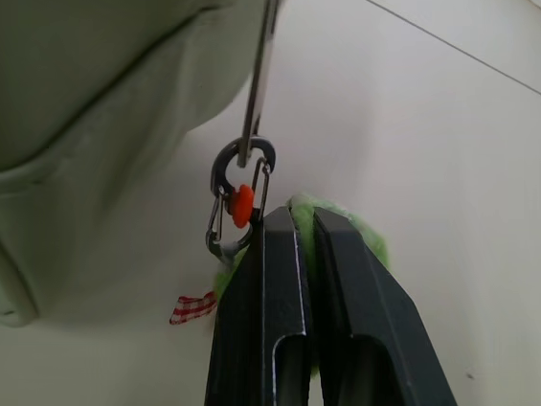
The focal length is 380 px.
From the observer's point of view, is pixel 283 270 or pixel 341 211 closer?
pixel 283 270

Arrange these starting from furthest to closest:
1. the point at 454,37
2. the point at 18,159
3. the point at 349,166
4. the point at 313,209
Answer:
1. the point at 454,37
2. the point at 349,166
3. the point at 313,209
4. the point at 18,159

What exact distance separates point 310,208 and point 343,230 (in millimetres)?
14

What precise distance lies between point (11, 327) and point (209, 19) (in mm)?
84

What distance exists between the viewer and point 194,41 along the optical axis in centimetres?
7.4

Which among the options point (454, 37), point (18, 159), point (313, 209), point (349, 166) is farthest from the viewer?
point (454, 37)

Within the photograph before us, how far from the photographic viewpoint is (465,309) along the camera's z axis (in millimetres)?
145

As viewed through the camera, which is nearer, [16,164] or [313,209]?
[16,164]

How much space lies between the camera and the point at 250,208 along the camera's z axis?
95 millimetres

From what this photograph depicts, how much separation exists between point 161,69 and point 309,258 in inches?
1.88

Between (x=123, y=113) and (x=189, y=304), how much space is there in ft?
0.184

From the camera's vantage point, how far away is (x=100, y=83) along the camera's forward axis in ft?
0.205

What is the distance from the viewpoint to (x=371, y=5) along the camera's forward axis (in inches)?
9.26

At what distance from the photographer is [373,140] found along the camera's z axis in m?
0.171

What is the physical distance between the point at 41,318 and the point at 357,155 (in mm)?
126

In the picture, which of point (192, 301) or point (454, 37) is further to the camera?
point (454, 37)

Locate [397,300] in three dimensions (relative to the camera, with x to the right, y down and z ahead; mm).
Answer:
(22, 17, 66)

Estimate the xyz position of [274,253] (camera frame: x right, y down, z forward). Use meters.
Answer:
(0.001, 0.009, 0.071)

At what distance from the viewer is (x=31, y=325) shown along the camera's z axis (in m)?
0.091

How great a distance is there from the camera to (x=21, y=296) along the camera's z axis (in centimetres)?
8.5

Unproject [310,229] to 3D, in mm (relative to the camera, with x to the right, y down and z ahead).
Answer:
(9, 6, 85)

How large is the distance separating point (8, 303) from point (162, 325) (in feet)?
0.118

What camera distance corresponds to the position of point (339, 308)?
6.4cm
